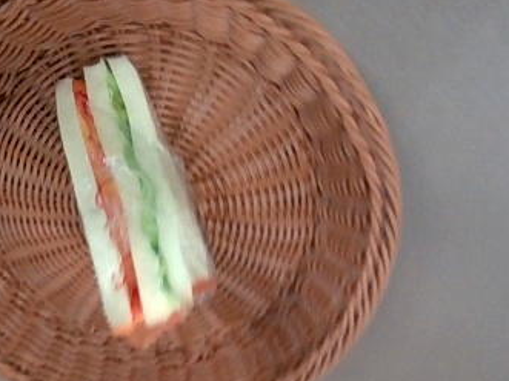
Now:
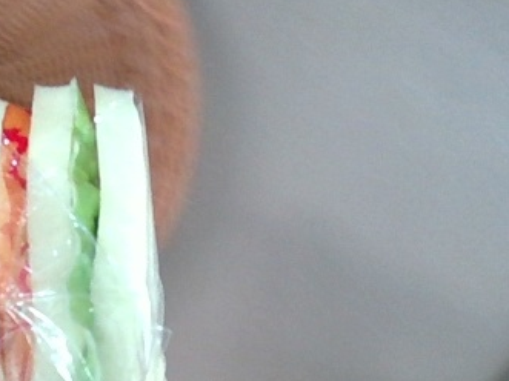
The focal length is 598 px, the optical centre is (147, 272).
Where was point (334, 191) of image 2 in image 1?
[492, 299]
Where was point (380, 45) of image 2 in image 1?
out of view
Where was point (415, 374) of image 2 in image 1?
out of view
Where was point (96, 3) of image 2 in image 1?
[291, 131]
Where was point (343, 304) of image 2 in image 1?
out of view
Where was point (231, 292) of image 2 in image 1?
[378, 376]
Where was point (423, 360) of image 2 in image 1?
out of view
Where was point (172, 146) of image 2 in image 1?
[361, 275]
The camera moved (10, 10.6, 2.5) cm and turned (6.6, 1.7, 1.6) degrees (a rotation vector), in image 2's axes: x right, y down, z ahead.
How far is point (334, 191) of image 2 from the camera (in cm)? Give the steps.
In image 1: (492, 299)
Lens distortion: small
With the camera's turn undone = (492, 299) rotated by (-6.6, -1.7, -1.6) degrees = (474, 358)
Disparity in y = 358 - 191 = 167 px
Pixels from centre = 358 - 272 = 86 px
Depth = (focal length × move down - pixels from centre × move ahead) / disparity = (598 × 10.6 - 86 × 2.5) / 167 = (6338.8 - 215) / 167 = 6123.8 / 167 = 36.7 cm
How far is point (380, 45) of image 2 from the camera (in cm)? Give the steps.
In image 1: out of view, so can't triangulate
Estimated depth ≈ 33.1 cm
